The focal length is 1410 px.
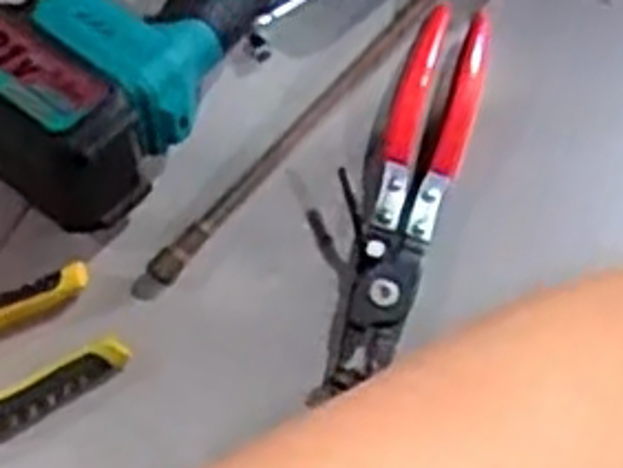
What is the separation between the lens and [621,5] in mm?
667

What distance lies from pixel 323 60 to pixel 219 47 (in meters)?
0.069

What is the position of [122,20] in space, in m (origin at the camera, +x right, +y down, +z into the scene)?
(-0.081, -0.091, 0.597)

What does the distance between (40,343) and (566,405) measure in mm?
433

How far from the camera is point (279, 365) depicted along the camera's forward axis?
645 millimetres

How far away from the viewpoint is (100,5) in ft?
1.984

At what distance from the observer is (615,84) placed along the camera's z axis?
2.255 ft

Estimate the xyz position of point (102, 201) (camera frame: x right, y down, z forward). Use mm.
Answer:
(-92, -14, 618)

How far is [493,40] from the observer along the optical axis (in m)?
0.665

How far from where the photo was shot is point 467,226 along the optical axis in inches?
25.82

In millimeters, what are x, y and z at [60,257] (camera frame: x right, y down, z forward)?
(-115, 11, 642)

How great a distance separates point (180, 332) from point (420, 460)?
1.387 ft

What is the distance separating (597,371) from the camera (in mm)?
246

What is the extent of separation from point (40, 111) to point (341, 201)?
143 millimetres

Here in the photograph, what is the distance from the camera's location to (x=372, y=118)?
66.0 centimetres

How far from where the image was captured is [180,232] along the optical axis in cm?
64.8
